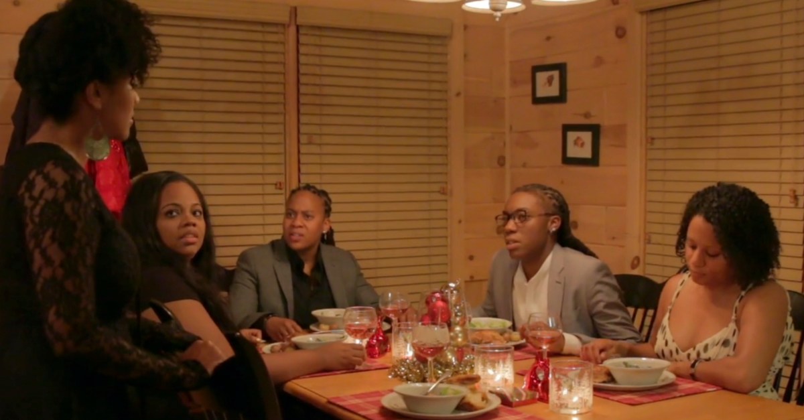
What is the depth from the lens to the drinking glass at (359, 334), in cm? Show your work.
Edges: (365, 306), (365, 360)
Actual size across the line of sight ≈ 16.3 cm
Size in pixels = 360 - 306 = 54 px
Focal length ≈ 890 px
Depth = focal length * actual size / size in pixels = 890 * 16.3 / 54 = 268.6 cm
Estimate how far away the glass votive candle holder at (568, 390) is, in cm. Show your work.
Edges: (571, 359), (571, 414)
Actual size across the line of sight ≈ 13.2 cm
Size in pixels = 414 - 359 = 55 px
Depth = focal length * actual size / size in pixels = 890 * 13.2 / 55 = 213.6 cm
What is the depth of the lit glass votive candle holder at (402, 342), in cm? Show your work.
Edges: (404, 321), (401, 360)
Actual size across the line of sight ≈ 11.7 cm
Size in pixels = sqrt((404 - 401)^2 + (360 - 321)^2) = 39 px
Depth = focal length * actual size / size in pixels = 890 * 11.7 / 39 = 267.0 cm
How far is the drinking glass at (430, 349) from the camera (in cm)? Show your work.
Edges: (431, 324), (429, 382)
Actual size across the line of sight ≈ 15.3 cm
Size in pixels = sqrt((431 - 429)^2 + (382 - 324)^2) = 58 px
Depth = focal length * actual size / size in pixels = 890 * 15.3 / 58 = 234.8 cm
